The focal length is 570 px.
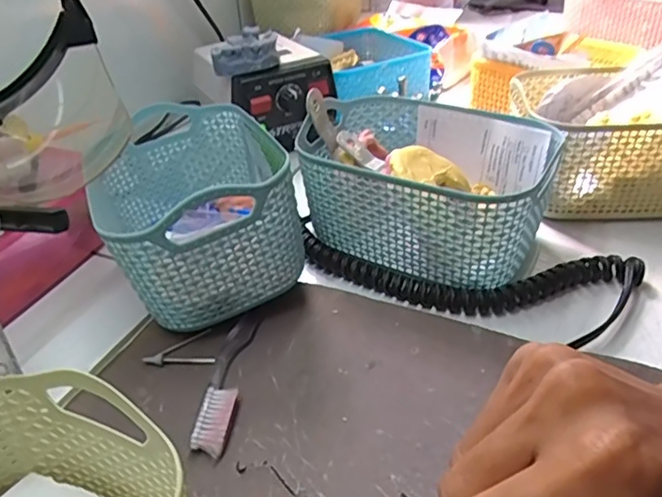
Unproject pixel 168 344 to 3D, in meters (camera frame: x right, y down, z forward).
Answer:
(-0.099, 0.058, 0.347)

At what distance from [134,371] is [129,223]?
0.147 meters

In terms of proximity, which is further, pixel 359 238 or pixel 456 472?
pixel 359 238

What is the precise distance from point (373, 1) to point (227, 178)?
1.801 ft

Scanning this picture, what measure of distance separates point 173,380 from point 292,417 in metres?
0.076

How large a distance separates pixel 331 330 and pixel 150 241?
0.123 metres

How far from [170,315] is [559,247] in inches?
10.91

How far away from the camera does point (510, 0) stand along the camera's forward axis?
1.016 meters

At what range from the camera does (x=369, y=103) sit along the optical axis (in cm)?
45.2

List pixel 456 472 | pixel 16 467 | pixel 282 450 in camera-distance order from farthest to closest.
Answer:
pixel 282 450, pixel 16 467, pixel 456 472

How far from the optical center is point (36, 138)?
381 mm

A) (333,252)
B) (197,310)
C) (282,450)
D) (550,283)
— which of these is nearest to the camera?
(282,450)

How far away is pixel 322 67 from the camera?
1.770ft

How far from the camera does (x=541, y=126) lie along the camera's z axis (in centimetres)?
39.2

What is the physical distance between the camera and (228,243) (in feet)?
1.042

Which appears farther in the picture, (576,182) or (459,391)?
(576,182)

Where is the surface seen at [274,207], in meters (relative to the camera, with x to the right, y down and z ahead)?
(-0.032, -0.023, 0.323)

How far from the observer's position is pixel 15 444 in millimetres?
239

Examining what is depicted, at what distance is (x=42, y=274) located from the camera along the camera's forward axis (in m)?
0.391

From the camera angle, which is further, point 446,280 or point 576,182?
point 576,182

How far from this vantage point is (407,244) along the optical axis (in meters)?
0.367

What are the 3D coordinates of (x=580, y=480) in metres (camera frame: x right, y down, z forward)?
(0.065, 0.060, 0.148)

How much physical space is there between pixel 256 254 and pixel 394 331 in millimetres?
96
